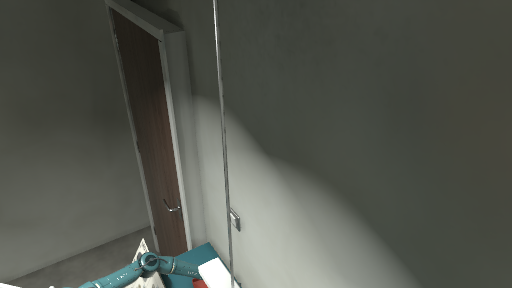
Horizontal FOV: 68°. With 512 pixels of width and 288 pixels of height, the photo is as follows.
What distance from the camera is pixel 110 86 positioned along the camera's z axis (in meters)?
2.744

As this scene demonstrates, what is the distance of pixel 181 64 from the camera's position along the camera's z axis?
1.688 meters

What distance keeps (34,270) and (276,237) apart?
2541 mm

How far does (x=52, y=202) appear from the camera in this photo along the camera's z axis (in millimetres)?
2893

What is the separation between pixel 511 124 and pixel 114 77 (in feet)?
8.504

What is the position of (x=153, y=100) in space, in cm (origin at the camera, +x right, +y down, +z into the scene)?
(-53.3, -22.6, 199.0)

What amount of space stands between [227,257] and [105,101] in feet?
4.929

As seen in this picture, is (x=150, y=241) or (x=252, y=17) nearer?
(x=252, y=17)

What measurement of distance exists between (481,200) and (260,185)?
2.788ft

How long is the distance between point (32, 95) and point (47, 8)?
56.7 cm

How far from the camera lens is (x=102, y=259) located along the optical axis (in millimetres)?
3165

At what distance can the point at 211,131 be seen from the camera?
170.6 cm

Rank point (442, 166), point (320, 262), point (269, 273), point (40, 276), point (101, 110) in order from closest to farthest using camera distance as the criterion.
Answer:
1. point (442, 166)
2. point (320, 262)
3. point (269, 273)
4. point (101, 110)
5. point (40, 276)

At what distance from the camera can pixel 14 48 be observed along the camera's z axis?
7.628 ft

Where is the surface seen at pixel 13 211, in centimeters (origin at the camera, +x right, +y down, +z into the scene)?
(-175.2, 48.8, 276.2)

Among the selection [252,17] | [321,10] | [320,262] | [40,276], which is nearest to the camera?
[321,10]

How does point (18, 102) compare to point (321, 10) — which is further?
point (18, 102)

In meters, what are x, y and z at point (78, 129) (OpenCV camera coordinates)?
(-1.279, -0.105, 2.756)

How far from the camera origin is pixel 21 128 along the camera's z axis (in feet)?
8.351

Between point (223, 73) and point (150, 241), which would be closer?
point (223, 73)

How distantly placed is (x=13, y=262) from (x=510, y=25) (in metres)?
3.436

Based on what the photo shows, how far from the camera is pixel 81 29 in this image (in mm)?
2479

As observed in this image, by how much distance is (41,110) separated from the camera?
256.4 cm
